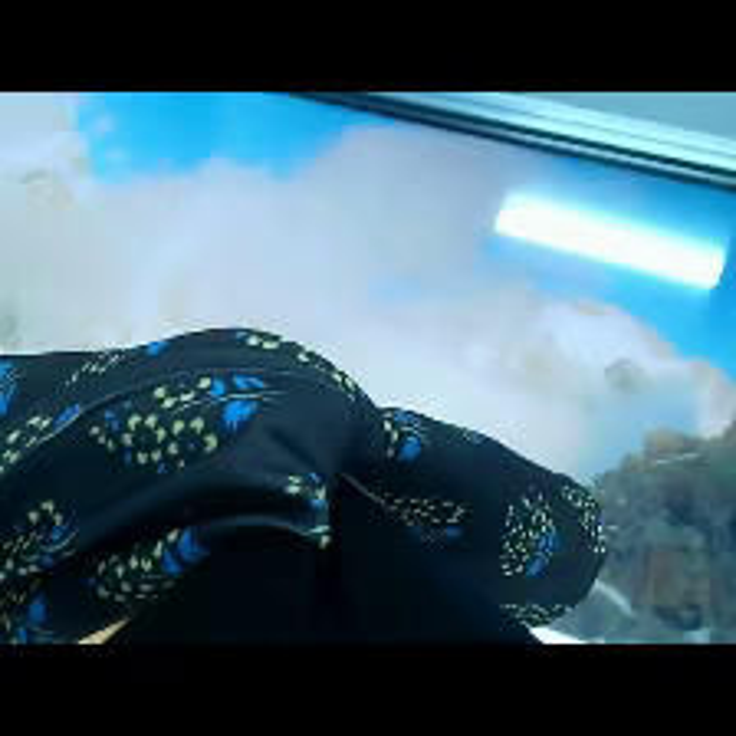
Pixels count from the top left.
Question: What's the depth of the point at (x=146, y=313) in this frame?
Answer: 81.5 cm

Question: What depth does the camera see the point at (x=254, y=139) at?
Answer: 100.2 cm

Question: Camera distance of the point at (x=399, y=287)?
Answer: 83.6 cm

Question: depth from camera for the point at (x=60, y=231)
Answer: 89.5 cm

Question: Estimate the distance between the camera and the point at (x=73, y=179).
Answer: 95.3 cm

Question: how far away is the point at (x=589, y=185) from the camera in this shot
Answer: 93.7 cm

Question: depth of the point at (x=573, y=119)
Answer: 100.4 cm

